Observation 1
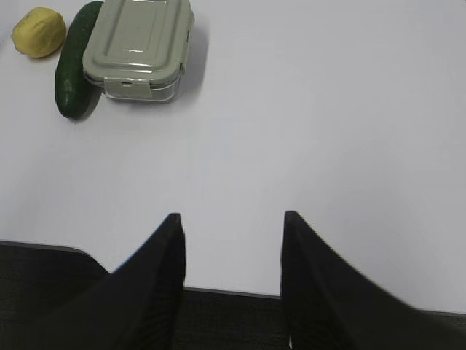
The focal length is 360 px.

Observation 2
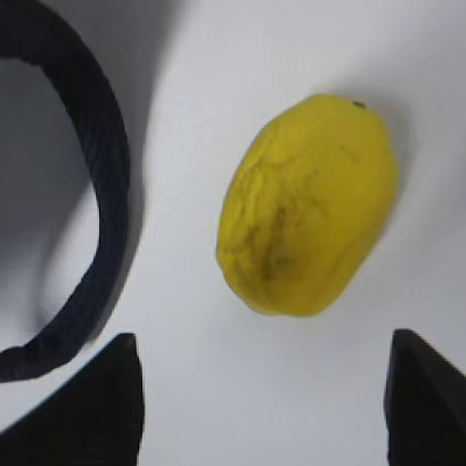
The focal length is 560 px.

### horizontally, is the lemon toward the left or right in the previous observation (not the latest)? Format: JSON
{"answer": "left"}

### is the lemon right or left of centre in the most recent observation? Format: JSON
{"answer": "right"}

